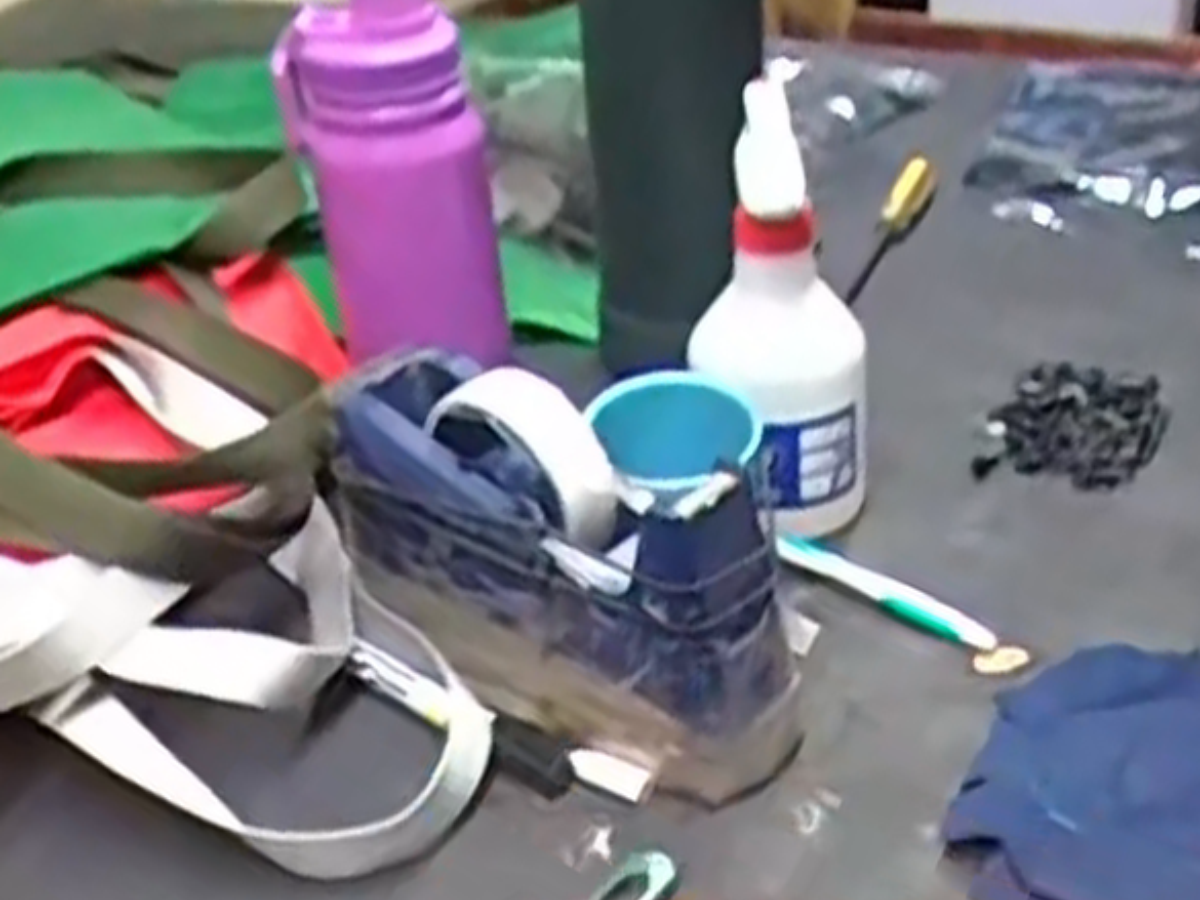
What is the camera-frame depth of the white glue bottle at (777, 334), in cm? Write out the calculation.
Edges: (738, 136), (860, 513)
True span across the line of sight ≈ 17.3 cm
Span in the image = √((860 - 738)² + (513 - 136)²) = 396 px
Focal length ≈ 1560 px
Depth = focal length · true span / span in the image = 1560 · 17.3 / 396 = 68.2 cm
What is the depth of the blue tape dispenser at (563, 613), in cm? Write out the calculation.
Edges: (327, 492), (800, 674)
True span across the line of sight ≈ 19.5 cm
Span in the image = √((800 - 327)² + (674 - 492)²) = 507 px
Depth = focal length · true span / span in the image = 1560 · 19.5 / 507 = 60.0 cm
